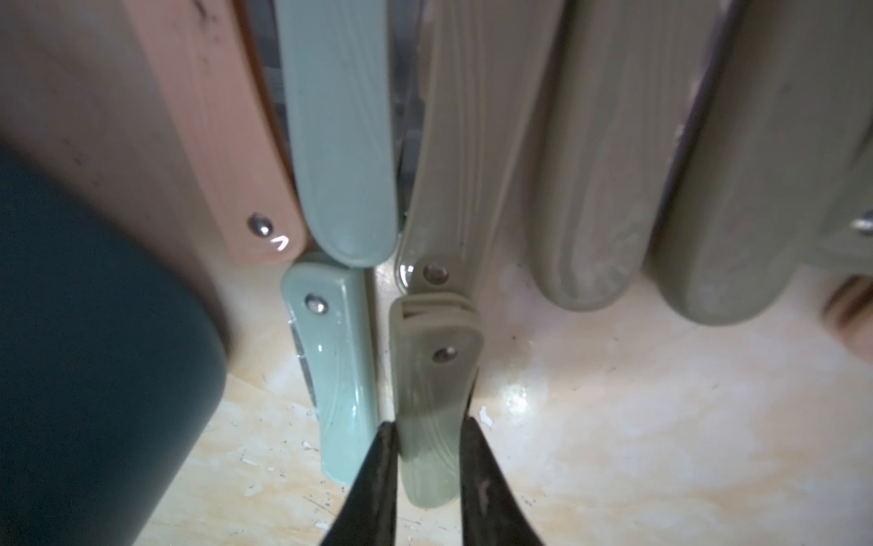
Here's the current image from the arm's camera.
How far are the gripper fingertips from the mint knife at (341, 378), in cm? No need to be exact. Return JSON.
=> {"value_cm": 3}
